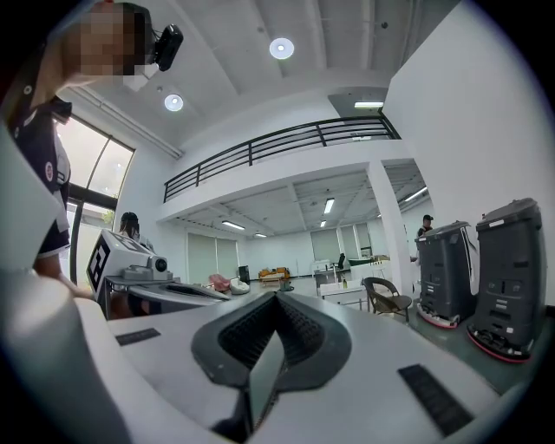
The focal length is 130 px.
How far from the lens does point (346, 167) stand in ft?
6.576

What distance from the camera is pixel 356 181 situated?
2.694 m

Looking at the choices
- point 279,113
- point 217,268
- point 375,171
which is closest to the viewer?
point 375,171

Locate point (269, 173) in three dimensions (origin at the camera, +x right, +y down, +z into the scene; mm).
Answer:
(-131, -964, 2271)

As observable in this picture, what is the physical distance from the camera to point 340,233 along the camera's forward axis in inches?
225.09

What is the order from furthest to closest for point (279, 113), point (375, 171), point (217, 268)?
point (217, 268), point (279, 113), point (375, 171)

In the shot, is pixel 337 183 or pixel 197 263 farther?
pixel 197 263

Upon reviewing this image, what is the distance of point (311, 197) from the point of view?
3.317 meters

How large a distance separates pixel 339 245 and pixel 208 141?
640.5 centimetres

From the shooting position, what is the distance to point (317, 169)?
6.715 feet

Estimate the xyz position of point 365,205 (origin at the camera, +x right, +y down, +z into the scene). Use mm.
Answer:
(2948, -697, 3824)

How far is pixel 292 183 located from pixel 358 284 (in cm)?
206.4

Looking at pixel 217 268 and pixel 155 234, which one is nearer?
pixel 155 234

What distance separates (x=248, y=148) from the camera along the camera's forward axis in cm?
259.3

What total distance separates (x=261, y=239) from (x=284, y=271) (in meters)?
1.976

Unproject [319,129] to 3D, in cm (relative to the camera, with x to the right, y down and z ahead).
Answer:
(87.3, -195.8, 223.2)

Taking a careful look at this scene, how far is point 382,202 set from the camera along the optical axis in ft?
5.458

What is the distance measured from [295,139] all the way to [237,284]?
5.211 metres

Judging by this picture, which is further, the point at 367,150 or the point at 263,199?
the point at 263,199

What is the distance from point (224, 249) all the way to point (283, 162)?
485.7cm

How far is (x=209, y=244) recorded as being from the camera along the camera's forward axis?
4944 millimetres

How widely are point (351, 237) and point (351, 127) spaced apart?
4.677 m

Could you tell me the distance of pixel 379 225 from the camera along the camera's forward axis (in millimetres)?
4972
